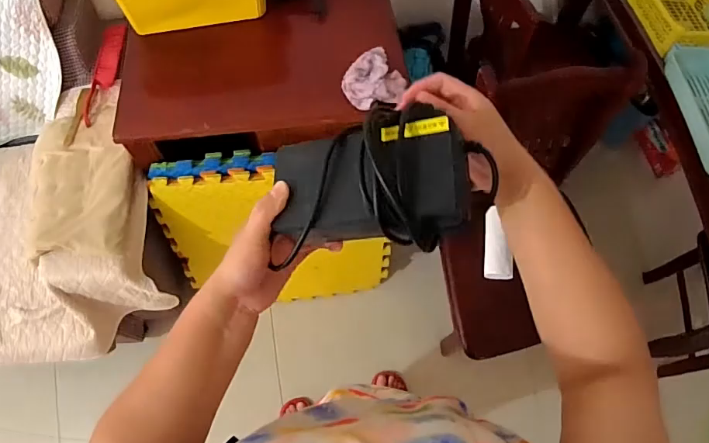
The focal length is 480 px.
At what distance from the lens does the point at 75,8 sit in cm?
100.0

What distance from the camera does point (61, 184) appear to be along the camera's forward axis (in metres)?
1.025

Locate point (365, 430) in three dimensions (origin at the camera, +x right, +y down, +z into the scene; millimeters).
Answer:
(11, 164, 347)

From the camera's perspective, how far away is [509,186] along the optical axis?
42.9 cm

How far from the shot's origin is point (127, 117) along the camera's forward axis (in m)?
0.924

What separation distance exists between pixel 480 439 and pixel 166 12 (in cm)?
100.8

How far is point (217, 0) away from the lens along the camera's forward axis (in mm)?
926

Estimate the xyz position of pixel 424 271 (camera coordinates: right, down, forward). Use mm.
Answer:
(238, 172, 1616)

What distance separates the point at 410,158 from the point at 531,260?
163 millimetres

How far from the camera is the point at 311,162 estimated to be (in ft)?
1.302

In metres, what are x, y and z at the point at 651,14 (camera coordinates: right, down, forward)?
(0.814, -0.510, 1.006)

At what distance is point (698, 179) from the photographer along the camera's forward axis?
0.957 m

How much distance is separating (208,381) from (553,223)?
1.124 ft

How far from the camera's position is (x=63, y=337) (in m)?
1.056

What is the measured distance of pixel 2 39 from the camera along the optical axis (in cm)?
95.6
